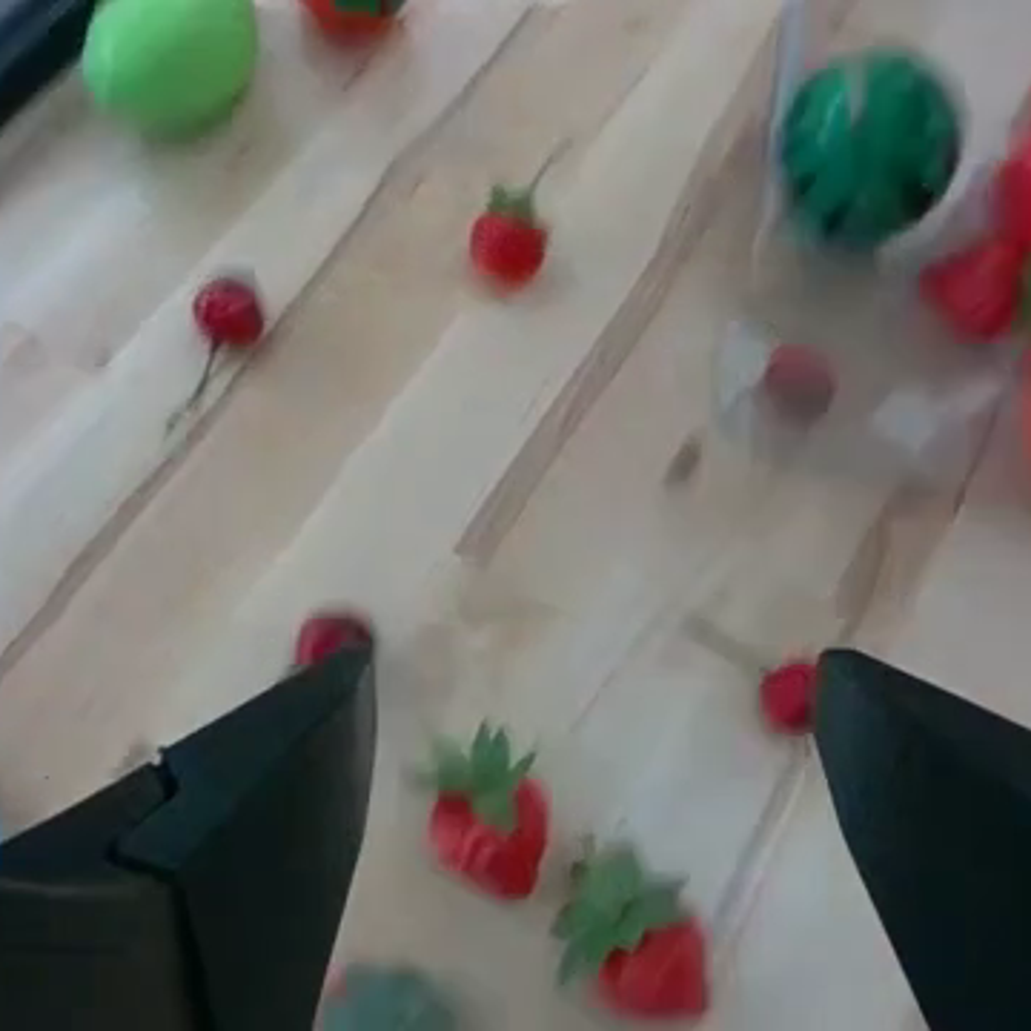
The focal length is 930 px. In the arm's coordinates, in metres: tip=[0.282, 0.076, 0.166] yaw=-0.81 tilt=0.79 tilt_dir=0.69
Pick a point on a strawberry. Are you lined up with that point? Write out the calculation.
Strawberry: pixel (491, 814)
Going straight down, the gripper lands at: (517, 830)
Gap right in the image ≈ -0.006 m
Gap up in the image ≈ 0.003 m
Image right, in the arm's axes = (cos(yaw), sin(yaw)) = (cos(-0.81), sin(-0.81)) = (0.689, -0.724)
Image up, in the arm's axes = (-sin(yaw), cos(yaw)) = (0.724, 0.689)
Move = gap right × image right + gap up × image up = -0.006 × (0.689, -0.724) + 0.003 × (0.724, 0.689) = (-0.002, 0.006) m
New position = tip + move = (0.282, 0.076) + (-0.002, 0.006) = (0.280, 0.082) m
Distance to move = √((-0.002)² + 0.006²) = 0.006 m
Lined up (within 0.02 m)? 0.006 < 0.02, so yes
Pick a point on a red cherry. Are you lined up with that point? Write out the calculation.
Red cherry: pixel (339, 628)
Going straight down, the gripper lands at: (517, 830)
Gap right in the image ≈ -0.049 m
Gap up in the image ≈ 0.055 m
Image right, in the arm's axes = (cos(yaw), sin(yaw)) = (cos(-0.81), sin(-0.81)) = (0.689, -0.724)
Image up, in the arm's axes = (-sin(yaw), cos(yaw)) = (0.724, 0.689)
Move = gap right × image right + gap up × image up = -0.049 × (0.689, -0.724) + 0.055 × (0.724, 0.689) = (0.006, 0.073) m
New position = tip + move = (0.282, 0.076) + (0.006, 0.073) = (0.288, 0.149) m
Distance to move = √(0.006² + 0.073²) = 0.073 m
Lined up (within 0.02 m)? 0.073 ≥ 0.02, so no
